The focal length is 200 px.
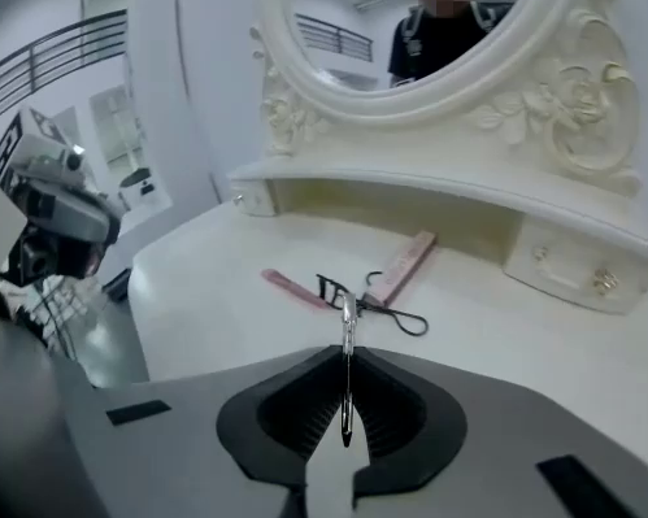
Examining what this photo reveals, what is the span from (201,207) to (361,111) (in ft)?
3.393

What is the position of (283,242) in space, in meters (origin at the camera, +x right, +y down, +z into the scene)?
(-0.062, -0.026, 0.300)

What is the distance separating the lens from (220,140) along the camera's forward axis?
719mm

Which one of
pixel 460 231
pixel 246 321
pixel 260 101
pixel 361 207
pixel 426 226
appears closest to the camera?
pixel 246 321

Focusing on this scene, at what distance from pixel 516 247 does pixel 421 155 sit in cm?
18.4

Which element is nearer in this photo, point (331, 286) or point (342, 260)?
point (331, 286)

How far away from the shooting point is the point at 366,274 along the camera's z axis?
20.6 centimetres

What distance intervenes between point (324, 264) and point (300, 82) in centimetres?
34.1

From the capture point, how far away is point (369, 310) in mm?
166

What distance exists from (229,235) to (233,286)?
0.168 m

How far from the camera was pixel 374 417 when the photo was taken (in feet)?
0.273

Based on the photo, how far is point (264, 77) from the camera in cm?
34.2

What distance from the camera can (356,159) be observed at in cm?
28.7

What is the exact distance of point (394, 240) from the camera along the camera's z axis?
0.801 ft

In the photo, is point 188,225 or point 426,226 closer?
point 426,226

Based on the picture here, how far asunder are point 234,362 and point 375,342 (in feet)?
0.394

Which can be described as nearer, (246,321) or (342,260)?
(246,321)

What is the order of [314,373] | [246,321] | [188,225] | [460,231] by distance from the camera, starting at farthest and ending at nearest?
[188,225] → [460,231] → [246,321] → [314,373]

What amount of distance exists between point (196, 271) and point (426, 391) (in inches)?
12.99

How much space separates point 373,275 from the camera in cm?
20.2

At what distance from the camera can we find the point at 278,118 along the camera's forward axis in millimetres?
373

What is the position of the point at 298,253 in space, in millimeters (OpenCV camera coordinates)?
(-35, -7, 267)

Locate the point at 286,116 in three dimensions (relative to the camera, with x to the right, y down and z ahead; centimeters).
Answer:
(-8.9, -30.4, 36.4)
